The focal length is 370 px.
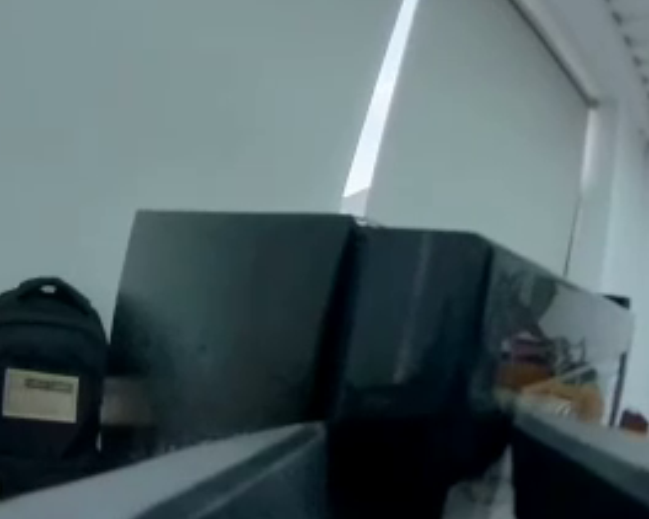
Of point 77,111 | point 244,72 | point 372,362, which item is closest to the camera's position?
point 372,362

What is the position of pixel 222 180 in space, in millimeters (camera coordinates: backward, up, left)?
(-899, 189, 251)

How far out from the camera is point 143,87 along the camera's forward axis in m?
0.77

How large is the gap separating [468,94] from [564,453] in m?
1.47

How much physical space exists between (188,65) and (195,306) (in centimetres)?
81.9

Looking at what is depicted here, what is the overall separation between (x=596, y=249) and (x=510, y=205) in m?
0.85

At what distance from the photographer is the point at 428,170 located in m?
1.21

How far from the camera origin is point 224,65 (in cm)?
84.9

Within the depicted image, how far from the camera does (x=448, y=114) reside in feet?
4.04

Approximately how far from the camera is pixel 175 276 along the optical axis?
0.22 metres

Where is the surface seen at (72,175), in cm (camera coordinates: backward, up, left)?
(-72.3, 16.7, 53.2)

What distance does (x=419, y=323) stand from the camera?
0.284 ft

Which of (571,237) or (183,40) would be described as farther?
(571,237)

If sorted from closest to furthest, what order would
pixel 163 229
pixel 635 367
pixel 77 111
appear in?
pixel 163 229
pixel 77 111
pixel 635 367

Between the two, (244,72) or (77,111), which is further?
(244,72)

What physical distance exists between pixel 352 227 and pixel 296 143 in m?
0.93

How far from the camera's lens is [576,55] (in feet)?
5.22

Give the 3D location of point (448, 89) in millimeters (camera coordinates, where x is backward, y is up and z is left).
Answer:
(-1216, 623, -435)

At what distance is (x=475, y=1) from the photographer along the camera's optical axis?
1.25m

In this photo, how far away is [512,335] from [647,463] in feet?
0.15

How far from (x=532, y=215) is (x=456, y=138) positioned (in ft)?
2.24

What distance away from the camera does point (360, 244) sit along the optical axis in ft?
0.35

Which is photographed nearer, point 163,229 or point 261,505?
point 261,505
